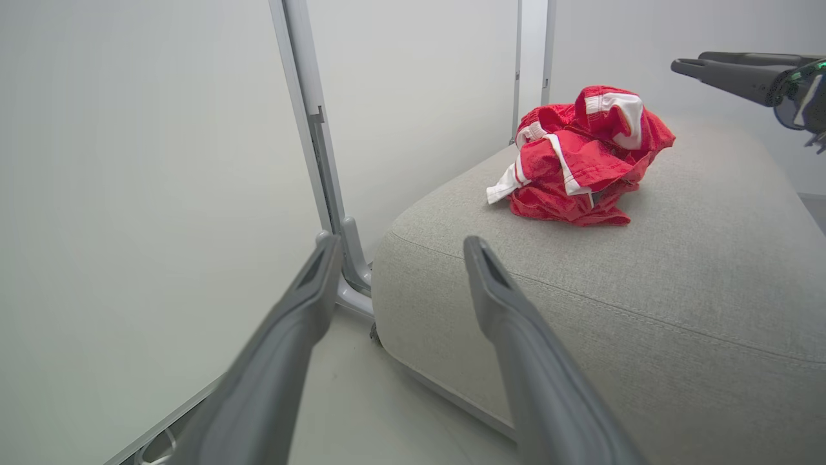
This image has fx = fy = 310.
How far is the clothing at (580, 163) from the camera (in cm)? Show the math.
Physical size ≈ 16.0 cm
Edge pixels: (553, 220), (618, 88)
Apparent size = sqrt((618 - 553)^2 + (220 - 88)^2) = 147 px
Distance = focal length * physical size / apparent size = 310 * 16.0 / 147 = 33.7 cm
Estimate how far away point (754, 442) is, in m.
0.232
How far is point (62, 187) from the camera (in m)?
0.363
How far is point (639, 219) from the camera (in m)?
0.367
